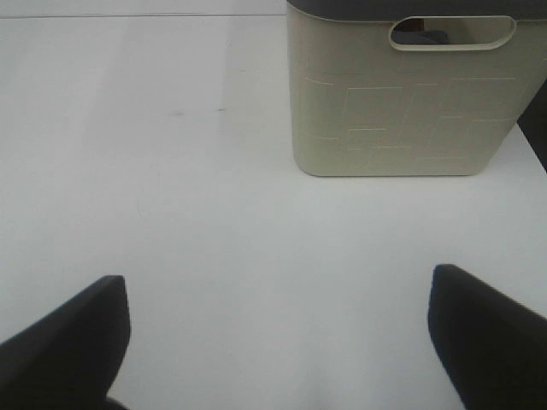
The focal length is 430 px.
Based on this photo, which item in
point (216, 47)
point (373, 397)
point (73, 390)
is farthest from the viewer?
point (216, 47)

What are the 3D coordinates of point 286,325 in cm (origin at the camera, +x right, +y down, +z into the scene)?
(1.1, 11.4, 36.4)

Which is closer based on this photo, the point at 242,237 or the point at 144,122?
the point at 242,237

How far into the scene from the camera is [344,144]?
42.2 centimetres

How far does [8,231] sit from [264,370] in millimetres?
285

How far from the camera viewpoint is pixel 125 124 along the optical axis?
1.731 ft

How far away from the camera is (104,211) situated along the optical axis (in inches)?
17.32

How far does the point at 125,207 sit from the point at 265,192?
14.6 cm

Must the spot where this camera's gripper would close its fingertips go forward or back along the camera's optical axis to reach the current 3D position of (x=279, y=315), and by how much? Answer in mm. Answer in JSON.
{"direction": "forward", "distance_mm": 249}

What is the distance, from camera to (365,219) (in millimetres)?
436

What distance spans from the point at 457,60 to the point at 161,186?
0.309 metres

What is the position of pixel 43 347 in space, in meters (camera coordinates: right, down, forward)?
(-0.043, 0.029, 0.081)

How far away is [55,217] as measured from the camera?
43.4cm

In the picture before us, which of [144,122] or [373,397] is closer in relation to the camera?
[373,397]

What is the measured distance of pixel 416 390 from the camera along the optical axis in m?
0.332

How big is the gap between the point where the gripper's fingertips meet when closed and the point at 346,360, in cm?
25.6

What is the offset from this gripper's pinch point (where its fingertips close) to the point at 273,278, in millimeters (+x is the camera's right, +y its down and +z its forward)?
(0, 49, 272)

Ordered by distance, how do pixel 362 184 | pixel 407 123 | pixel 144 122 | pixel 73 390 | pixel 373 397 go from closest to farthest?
pixel 73 390 < pixel 373 397 < pixel 407 123 < pixel 362 184 < pixel 144 122

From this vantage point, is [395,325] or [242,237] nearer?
[395,325]

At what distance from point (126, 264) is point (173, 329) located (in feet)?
0.269

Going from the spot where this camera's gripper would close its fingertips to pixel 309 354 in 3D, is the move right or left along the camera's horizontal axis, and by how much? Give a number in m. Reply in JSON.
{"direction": "right", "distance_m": 0.029}

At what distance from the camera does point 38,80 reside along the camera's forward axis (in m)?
0.582

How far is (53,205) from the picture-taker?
44.4cm

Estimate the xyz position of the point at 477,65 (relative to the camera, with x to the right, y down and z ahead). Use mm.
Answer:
(163, -100, 345)

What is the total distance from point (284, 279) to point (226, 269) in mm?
55

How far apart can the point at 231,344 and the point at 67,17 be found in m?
0.604

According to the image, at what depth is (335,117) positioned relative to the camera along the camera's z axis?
1.281 ft
